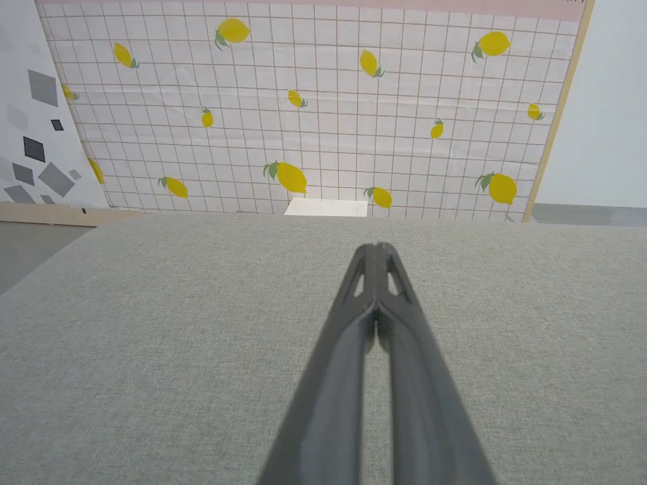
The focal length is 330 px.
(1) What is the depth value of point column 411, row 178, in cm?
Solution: About 88.0 centimeters from the camera.
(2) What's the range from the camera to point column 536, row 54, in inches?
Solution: Close to 26.5 inches.
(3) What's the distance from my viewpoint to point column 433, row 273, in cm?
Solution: That's 31.4 centimeters.
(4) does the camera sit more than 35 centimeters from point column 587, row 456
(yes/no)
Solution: No.
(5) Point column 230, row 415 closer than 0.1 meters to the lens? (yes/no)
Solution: No.
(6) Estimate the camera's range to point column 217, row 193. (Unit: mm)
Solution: I'd estimate 993 millimeters.
